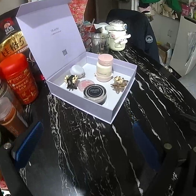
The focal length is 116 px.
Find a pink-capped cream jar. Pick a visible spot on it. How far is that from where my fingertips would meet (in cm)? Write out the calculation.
Where the fingertips would meet: at (87, 117), depth ~ 13.1 cm
Pink-capped cream jar: at (104, 67), depth ~ 37.0 cm
Ahead = object depth - fingertip depth = 37.0 - 13.1 = 23.9 cm
Right of the fingertips ~ 5.4 cm
Down from the fingertips ~ -10.1 cm
Straight-line distance = sqrt(ahead**2 + right**2 + down**2) = sqrt(23.9**2 + 5.4**2 + (-10.1)**2) = 26.5 cm
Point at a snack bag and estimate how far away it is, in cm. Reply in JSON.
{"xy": [10, 42], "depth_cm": 29.6}
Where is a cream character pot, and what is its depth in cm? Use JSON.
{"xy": [118, 37], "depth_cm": 52.7}
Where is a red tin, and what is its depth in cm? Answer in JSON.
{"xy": [18, 80], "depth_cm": 28.8}
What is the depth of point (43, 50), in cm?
32.5
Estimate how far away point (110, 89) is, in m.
0.383
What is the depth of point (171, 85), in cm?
37.9
